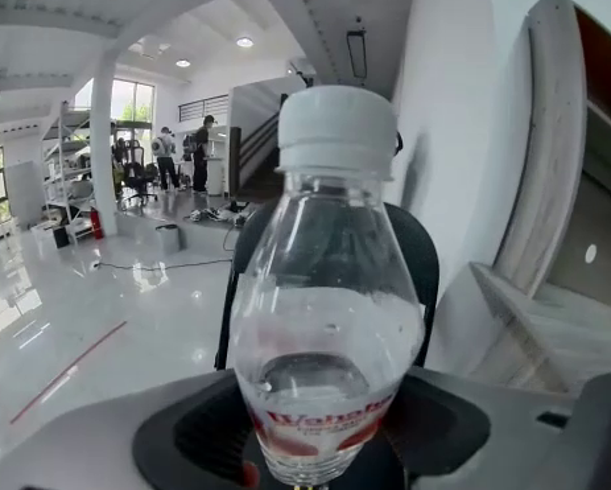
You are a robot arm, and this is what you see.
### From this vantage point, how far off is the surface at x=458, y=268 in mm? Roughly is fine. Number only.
356

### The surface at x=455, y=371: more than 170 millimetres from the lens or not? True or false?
True.

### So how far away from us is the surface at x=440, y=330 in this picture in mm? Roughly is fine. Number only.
400

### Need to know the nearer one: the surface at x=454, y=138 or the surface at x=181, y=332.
surface at x=454, y=138

